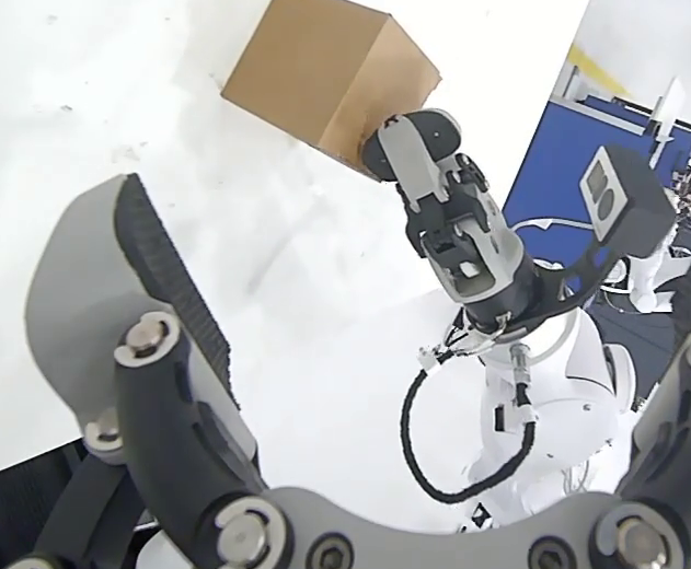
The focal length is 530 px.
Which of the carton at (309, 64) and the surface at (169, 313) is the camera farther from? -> The farther one is the carton at (309, 64).
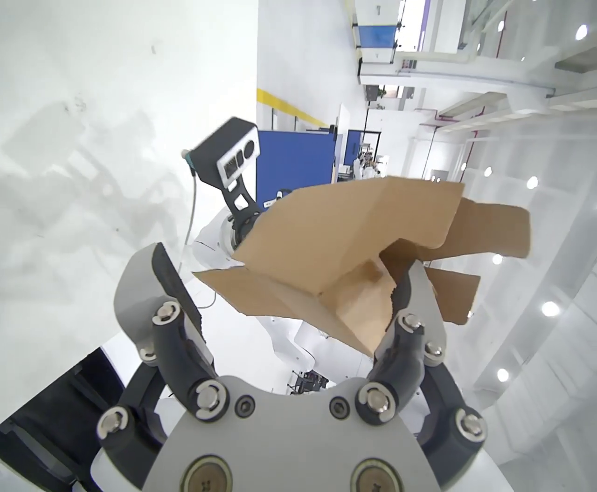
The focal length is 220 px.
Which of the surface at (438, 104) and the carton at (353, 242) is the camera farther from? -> The farther one is the surface at (438, 104).
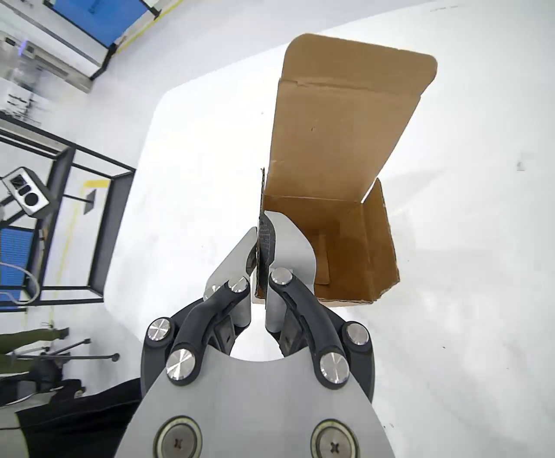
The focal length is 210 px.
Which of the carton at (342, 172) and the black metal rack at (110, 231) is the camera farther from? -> The farther one is the black metal rack.
